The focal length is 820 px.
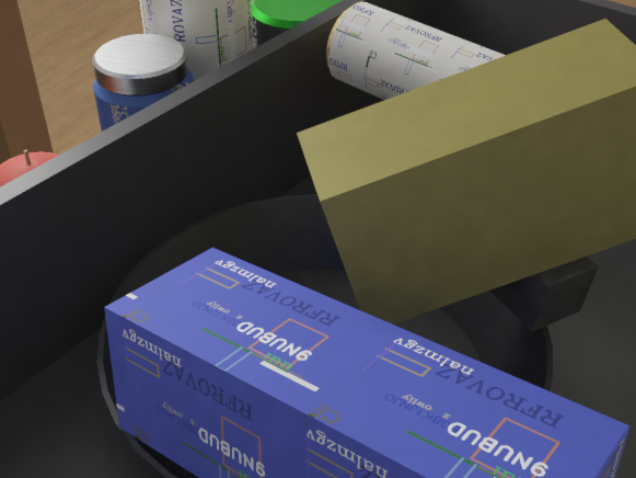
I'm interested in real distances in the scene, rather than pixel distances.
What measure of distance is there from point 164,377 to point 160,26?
0.287m

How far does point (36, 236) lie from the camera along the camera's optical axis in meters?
0.428

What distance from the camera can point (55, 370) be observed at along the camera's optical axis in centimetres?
47.2

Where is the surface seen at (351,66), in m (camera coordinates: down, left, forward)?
(-0.111, -0.022, 0.534)

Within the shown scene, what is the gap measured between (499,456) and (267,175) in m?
0.337

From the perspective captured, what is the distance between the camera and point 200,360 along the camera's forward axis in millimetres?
323

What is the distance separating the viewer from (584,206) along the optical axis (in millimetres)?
393

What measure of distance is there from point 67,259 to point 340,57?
21.7 cm

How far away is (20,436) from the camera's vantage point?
0.435 meters

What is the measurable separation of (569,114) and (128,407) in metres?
0.236

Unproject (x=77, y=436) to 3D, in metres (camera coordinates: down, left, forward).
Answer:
(0.106, 0.130, 0.435)

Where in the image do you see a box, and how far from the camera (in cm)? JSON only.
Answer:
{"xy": [362, 434], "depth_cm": 28.7}

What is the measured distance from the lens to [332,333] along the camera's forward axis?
1.116ft

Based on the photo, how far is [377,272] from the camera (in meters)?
0.393

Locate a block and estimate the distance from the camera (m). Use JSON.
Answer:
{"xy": [495, 171], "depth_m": 0.370}

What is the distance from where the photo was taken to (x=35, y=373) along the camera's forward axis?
0.468m
